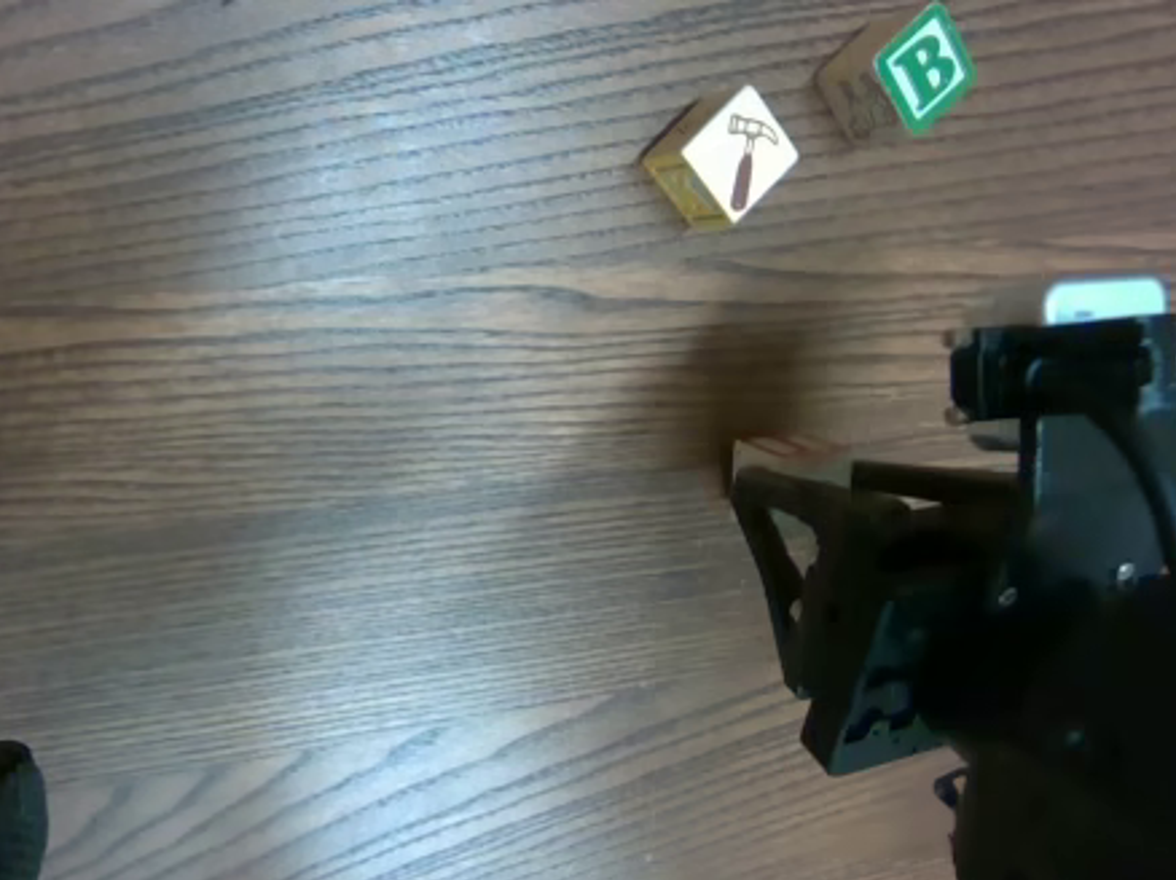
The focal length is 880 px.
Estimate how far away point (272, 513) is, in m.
0.288
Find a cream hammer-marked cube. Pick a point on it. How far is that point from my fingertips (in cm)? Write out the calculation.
Where the fingertips would meet: at (477, 793), depth ≈ 9.5 cm
Cream hammer-marked cube: at (734, 156), depth ≈ 26.6 cm
Forward = object depth - fingertip depth = 26.6 - 9.5 = 17.1 cm
Right of the fingertips ≈ 7.7 cm
Down from the fingertips ≈ -13.4 cm
Straight-line distance = √(forward² + right² + down²) = √(17.1² + 7.7² + (-13.4)²) = 23.0 cm
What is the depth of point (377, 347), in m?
0.282
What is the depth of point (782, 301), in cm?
31.6
